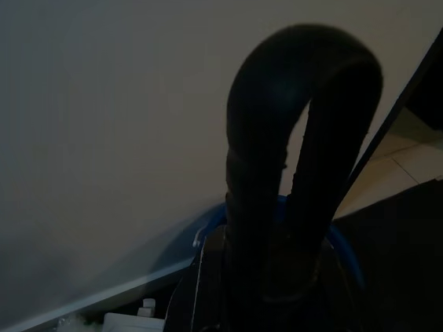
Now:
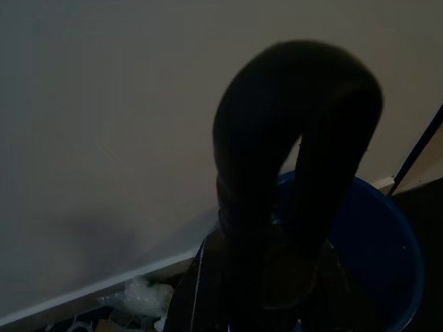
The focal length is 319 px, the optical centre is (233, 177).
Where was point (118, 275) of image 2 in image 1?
[48, 313]
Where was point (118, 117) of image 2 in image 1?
[73, 133]
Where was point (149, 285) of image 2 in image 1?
[86, 322]
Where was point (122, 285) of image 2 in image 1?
[54, 322]
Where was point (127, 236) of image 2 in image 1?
[65, 266]
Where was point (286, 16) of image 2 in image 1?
[253, 48]
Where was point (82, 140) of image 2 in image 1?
[28, 156]
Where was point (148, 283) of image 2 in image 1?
[85, 321]
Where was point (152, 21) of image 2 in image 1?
[125, 37]
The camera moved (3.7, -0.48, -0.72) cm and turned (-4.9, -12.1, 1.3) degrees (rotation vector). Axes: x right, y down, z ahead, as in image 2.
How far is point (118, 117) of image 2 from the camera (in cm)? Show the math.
Same point in image 1: (73, 133)
Lens distortion: small
Without the rotation = (73, 133) rotated by (4.9, 12.1, -1.3) degrees = (148, 112)
Shift in x = 148 - 118 = 30 px
Pixels from centre = 148 - 233 = -85 px
Depth = (focal length · move right - pixels from centre · move ahead) / shift = (319 · 3.7 - (-85) · (-0.72)) / 30 = (1180.3 - 61.2) / 30 = 1119.1 / 30 = 37.3 cm
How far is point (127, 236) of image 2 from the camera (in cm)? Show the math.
Same point in image 1: (65, 266)
Lens distortion: small
Without the rotation = (65, 266) rotated by (4.9, 12.1, -1.3) degrees = (147, 234)
Shift in x = 147 - 127 = 20 px
Pixels from centre = 147 - 233 = -86 px
Depth = (focal length · move right - pixels from centre · move ahead) / shift = (319 · 3.7 - (-86) · (-0.72)) / 20 = (1180.3 - 61.92) / 20 = 1118.38 / 20 = 55.9 cm
